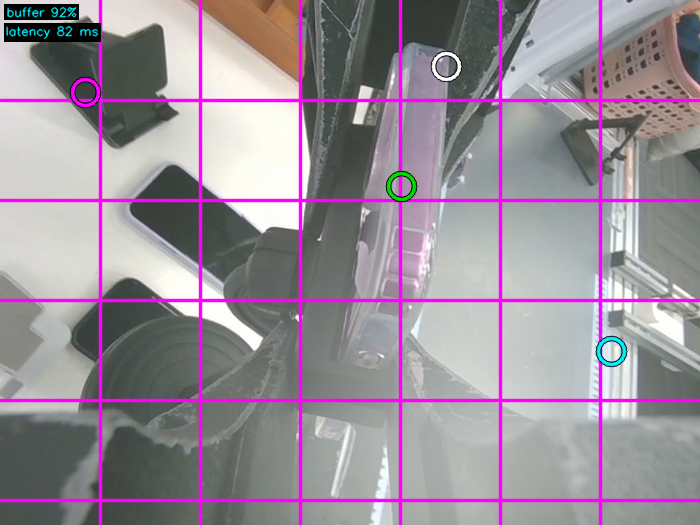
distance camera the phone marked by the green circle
Roughly 0.086 meters from the viewpoint.
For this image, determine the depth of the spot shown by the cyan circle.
That's 0.776 meters.
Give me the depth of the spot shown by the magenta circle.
0.437 meters from the camera.
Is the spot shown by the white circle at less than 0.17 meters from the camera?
yes
